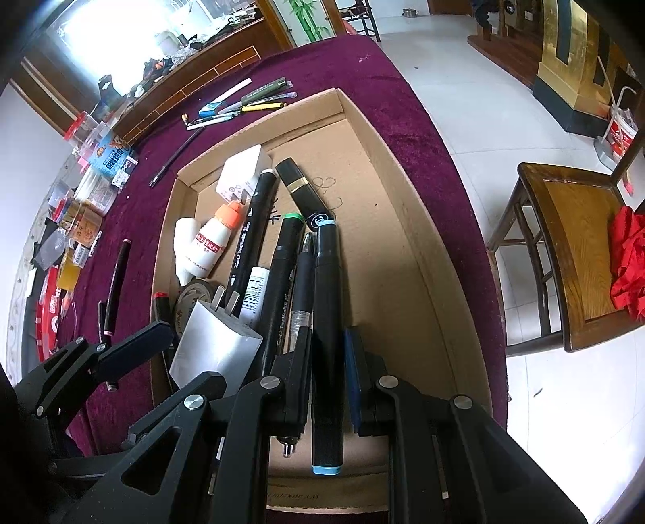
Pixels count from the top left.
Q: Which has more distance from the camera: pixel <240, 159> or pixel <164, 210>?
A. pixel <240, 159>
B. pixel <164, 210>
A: B. pixel <164, 210>
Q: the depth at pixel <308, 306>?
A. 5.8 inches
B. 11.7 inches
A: A. 5.8 inches
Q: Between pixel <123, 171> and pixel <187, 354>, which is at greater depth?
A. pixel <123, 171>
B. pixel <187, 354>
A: A. pixel <123, 171>
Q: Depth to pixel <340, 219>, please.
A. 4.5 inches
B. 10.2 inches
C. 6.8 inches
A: C. 6.8 inches
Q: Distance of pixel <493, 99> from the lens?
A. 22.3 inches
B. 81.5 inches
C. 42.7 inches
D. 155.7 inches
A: C. 42.7 inches
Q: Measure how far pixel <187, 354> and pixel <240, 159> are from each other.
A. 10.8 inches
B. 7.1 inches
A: B. 7.1 inches
